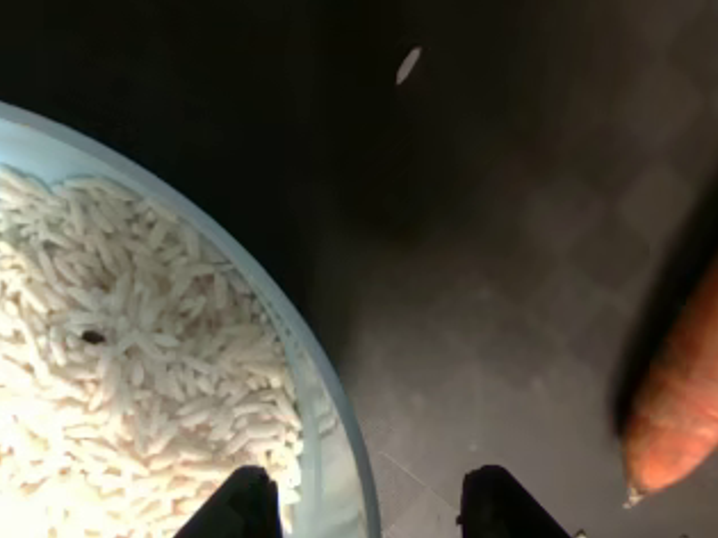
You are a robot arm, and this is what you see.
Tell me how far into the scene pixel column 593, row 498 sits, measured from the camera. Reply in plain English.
Along the camera's viewing axis, pixel column 593, row 498 is 5.8 in out.
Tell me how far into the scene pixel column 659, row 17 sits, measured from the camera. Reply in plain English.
The z-distance from the camera to pixel column 659, row 17 is 4.9 in.
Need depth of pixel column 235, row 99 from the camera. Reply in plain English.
The camera sees pixel column 235, row 99 at a depth of 4.9 in.
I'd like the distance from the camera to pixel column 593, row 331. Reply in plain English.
The depth of pixel column 593, row 331 is 5.4 in.
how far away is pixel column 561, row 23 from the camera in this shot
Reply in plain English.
In camera coordinates, pixel column 561, row 23 has a depth of 4.9 in.
